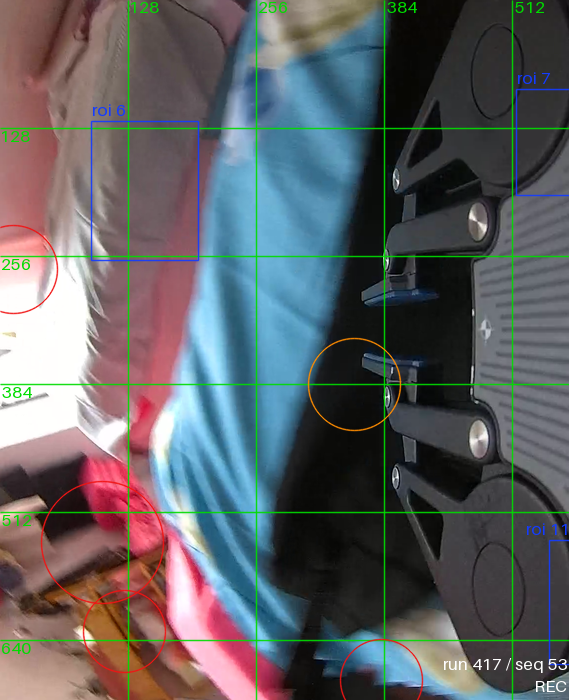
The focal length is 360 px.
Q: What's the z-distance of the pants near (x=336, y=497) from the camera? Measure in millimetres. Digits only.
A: 259
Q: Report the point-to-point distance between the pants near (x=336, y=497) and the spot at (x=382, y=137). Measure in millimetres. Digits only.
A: 241
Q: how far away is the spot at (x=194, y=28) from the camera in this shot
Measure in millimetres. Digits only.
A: 429
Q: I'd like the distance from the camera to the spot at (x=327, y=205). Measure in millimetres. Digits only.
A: 203
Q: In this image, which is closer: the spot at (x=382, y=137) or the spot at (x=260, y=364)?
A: spot at (x=382, y=137)
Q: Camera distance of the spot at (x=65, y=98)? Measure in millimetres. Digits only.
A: 599
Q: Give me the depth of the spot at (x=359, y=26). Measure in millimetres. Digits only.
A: 148
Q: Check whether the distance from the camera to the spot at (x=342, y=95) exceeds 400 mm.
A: no
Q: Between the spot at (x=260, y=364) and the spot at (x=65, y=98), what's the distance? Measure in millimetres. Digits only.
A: 833
